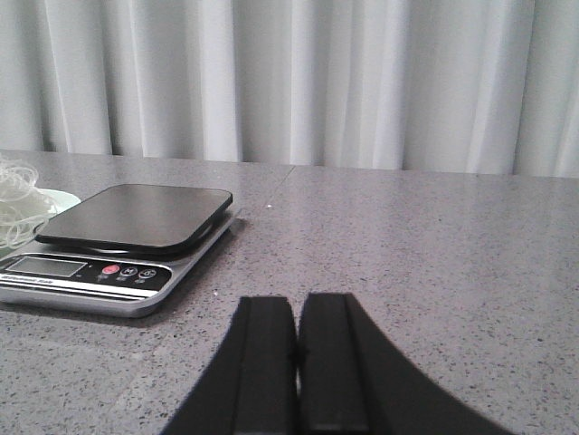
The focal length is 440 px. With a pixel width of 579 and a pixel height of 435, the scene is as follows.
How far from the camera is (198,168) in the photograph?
28.43 inches

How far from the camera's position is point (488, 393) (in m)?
0.249

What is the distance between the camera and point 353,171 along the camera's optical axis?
27.87 inches

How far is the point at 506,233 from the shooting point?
1.531ft

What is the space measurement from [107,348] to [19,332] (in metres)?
0.068

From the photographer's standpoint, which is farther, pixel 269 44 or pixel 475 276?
pixel 269 44

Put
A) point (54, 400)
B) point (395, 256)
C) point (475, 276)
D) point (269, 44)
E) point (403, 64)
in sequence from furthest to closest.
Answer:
1. point (269, 44)
2. point (403, 64)
3. point (395, 256)
4. point (475, 276)
5. point (54, 400)

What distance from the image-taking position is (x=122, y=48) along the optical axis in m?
0.756

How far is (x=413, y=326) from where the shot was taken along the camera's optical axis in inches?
12.16

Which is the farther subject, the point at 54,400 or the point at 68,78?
the point at 68,78

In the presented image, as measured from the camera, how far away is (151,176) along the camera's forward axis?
26.53 inches

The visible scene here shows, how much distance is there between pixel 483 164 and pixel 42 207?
0.598m

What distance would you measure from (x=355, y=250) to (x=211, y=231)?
13.7 cm

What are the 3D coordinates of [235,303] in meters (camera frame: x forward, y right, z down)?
(0.336, -0.038, 0.072)

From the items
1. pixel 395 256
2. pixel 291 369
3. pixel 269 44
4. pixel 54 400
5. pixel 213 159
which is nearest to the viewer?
pixel 291 369

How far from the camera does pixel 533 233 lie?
466 mm

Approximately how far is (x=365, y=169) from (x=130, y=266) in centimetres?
46.4

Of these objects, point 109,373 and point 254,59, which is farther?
point 254,59

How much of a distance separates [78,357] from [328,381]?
250 millimetres

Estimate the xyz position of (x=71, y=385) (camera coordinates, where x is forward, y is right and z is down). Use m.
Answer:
(0.255, -0.122, 0.101)

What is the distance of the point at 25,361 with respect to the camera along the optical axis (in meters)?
0.275

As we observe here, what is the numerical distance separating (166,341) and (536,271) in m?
0.310

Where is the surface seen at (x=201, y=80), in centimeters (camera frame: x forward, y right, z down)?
(74.6, -14.3, -21.1)
